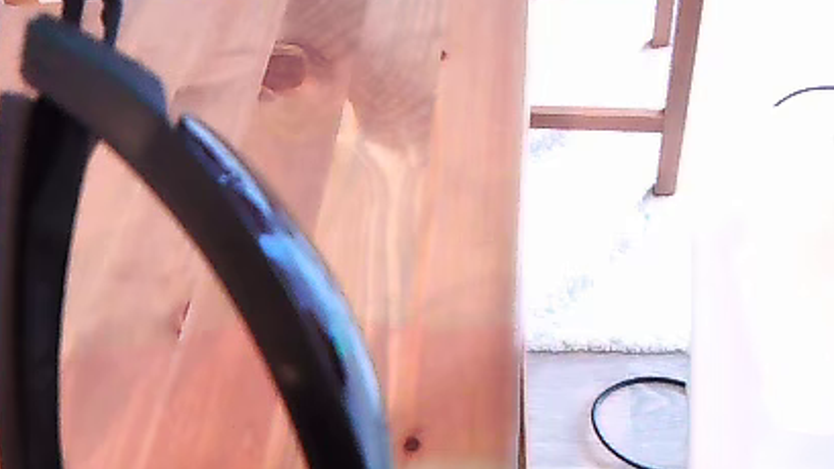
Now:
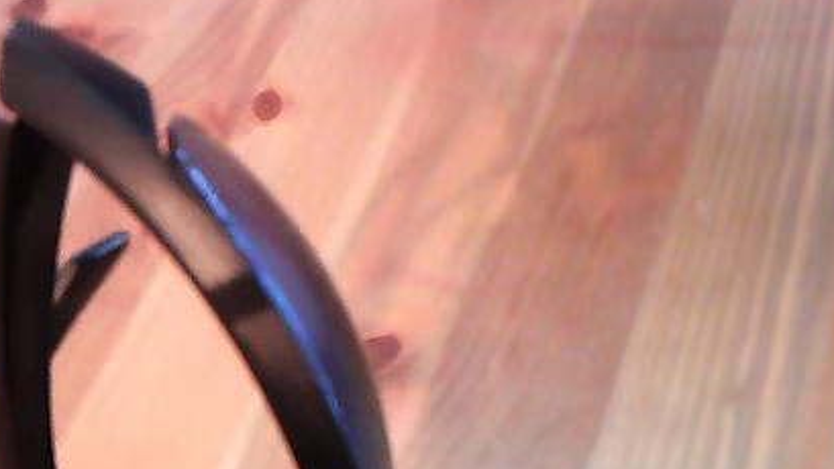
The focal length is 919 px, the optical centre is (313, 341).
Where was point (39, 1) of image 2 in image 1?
out of view
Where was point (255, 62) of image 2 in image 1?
out of view
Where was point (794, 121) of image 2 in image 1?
hidden
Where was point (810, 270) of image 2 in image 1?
out of view
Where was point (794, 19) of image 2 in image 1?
hidden
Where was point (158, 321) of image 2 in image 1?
out of view
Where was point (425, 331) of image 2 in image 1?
out of view
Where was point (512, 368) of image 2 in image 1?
out of view
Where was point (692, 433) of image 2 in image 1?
out of view
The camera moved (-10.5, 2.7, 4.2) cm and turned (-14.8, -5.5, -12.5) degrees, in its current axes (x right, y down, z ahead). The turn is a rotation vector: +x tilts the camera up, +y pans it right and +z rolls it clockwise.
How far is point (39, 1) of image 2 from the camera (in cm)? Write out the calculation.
Match in image 1: out of view, so can't triangulate
Depth ≈ 35.2 cm
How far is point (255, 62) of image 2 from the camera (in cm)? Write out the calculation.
Match in image 1: out of view, so can't triangulate
Depth ≈ 32.2 cm
